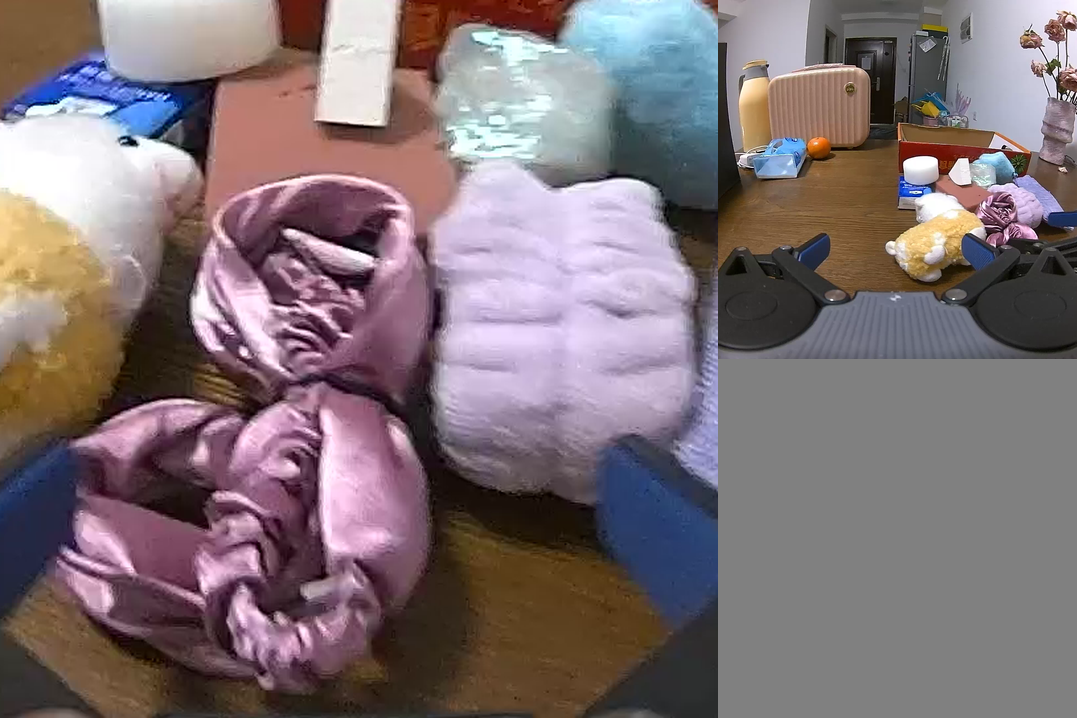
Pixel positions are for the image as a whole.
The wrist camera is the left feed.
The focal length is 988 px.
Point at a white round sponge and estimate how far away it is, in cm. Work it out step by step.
Location: (188, 11)
Endpoints: (97, 27), (277, 7)
Size in pixels = √((277 - 97)² + (27 - 7)²) = 181 px
Real size ≈ 6.2 cm
Depth = focal length · real size / size in pixels = 988 · 6.2 / 181 = 33.8 cm
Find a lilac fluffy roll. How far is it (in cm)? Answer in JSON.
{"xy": [556, 321], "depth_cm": 20.5}
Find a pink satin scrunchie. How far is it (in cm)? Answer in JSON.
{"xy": [264, 533], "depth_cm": 16.6}
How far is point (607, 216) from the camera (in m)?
0.233
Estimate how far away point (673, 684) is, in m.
0.062
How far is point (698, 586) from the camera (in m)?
0.098
